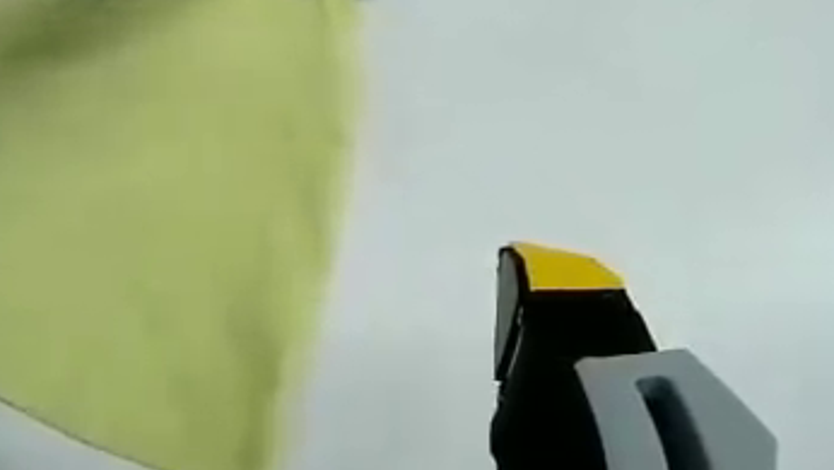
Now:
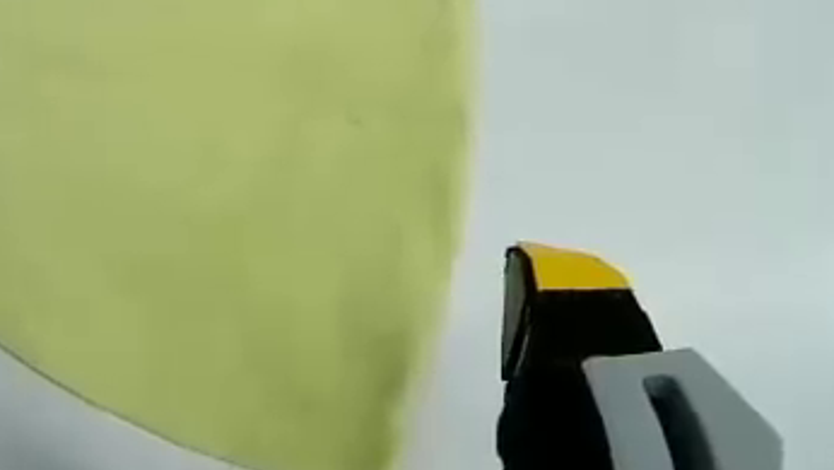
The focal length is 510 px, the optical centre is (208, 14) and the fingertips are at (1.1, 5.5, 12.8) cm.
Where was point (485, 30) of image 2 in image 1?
[370, 49]
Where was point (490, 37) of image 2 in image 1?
[375, 56]
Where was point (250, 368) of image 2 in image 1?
[141, 370]
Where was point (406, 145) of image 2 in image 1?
[283, 164]
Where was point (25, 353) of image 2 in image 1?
out of view
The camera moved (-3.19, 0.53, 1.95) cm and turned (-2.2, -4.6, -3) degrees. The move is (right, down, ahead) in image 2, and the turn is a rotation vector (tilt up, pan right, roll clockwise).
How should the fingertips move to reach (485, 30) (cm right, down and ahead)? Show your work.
Same point in image 1: (370, 49)
Lens distortion: too large to triangulate
Depth by eye: about 21.0 cm
Right of the camera: about 12.8 cm
Down from the camera: about 0.7 cm
From the fingertips = (right, down, depth) - fingertips = (12.8, 0.7, 21.0) - (1.1, 5.5, 12.8) = (11.7, -4.8, 8.2) cm
Between the fingers? no
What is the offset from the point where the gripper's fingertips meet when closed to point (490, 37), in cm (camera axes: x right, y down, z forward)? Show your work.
Same point in image 1: (375, 56)
Lens distortion: too large to triangulate
Depth by eye: about 20.6 cm
Right of the camera: about 12.8 cm
Down from the camera: about 1.0 cm
From the fingertips = (right, down, depth) - fingertips = (12.8, 1.0, 20.6) - (1.1, 5.5, 12.8) = (11.7, -4.5, 7.8) cm
Between the fingers? no
